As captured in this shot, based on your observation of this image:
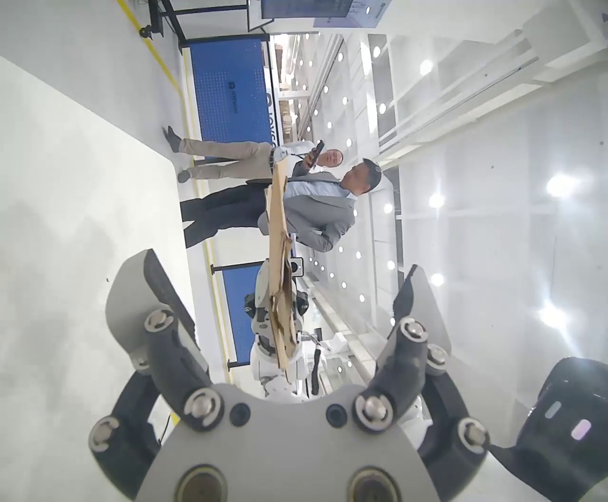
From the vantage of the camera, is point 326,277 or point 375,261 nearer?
point 375,261

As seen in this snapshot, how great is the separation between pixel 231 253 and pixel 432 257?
409.4 centimetres

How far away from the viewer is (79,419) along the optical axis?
0.828 ft

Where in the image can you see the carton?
(277,224)

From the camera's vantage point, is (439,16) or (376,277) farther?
(376,277)

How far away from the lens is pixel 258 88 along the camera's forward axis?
2.876 meters

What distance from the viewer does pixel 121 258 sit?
1.237 ft

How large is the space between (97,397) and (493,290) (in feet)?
16.606

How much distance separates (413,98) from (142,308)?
19.357 feet

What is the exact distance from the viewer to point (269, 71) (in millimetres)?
2881

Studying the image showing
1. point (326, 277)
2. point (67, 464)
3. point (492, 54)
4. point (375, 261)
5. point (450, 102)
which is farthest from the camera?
point (326, 277)

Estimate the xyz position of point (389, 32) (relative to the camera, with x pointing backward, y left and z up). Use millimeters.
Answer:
(-2796, -1308, 2943)

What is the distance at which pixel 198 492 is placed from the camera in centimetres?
4.4

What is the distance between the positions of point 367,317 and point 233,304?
492.0 centimetres

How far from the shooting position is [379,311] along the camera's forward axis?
20.899 ft

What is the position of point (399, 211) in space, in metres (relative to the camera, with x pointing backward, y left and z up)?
(-5.430, -2.637, 1.046)

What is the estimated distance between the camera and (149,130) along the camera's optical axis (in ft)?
5.861

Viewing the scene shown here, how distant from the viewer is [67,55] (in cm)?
93.2
